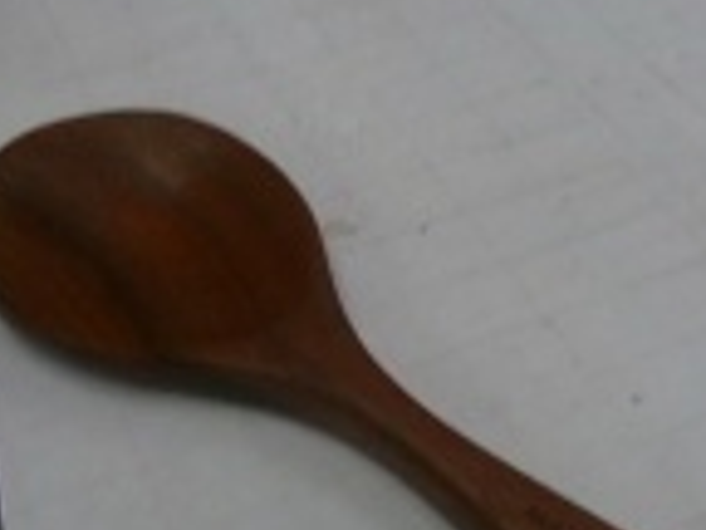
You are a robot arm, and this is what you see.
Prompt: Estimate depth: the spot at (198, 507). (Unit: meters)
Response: 0.206m

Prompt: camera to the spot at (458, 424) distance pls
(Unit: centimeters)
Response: 21.9cm

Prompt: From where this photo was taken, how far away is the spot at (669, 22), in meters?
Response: 0.327m

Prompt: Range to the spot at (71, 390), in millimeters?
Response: 227mm

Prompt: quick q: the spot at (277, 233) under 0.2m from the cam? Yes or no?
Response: No

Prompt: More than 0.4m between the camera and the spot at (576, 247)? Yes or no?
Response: No

